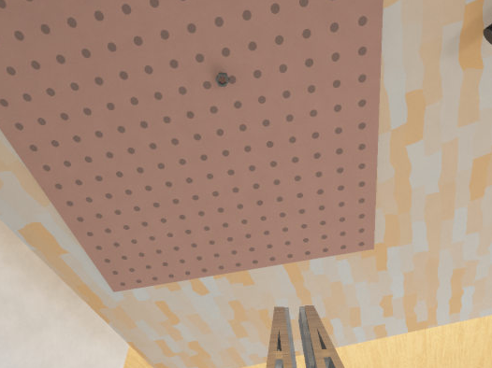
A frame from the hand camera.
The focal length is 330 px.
**Sideways move to line up with the surface at (367, 227), please.**
right: 6.4 inches

**Teleop check — nudging the hand 7 inches forward, would it still be short of the nut located at (220, 83)?**
yes

**Gripper aimed at the nut located at (220, 83), within 1.2 inches?**
no

**how far do I still have to push forward to be even with the surface at (134, 190)**
11.6 inches

